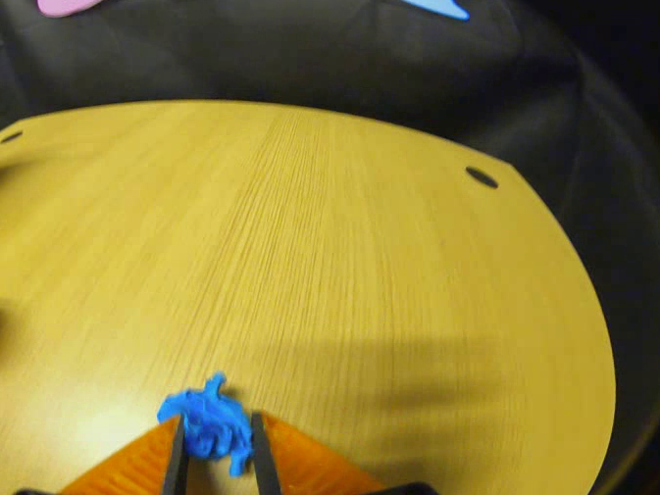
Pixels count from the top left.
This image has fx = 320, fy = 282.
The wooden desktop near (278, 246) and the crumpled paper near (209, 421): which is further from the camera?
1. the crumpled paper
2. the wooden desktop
2. the wooden desktop
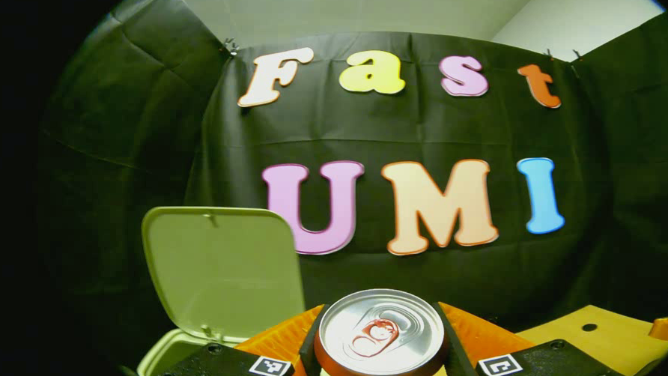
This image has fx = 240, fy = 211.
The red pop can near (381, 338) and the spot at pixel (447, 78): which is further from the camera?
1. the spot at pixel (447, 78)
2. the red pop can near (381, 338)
1. the spot at pixel (447, 78)
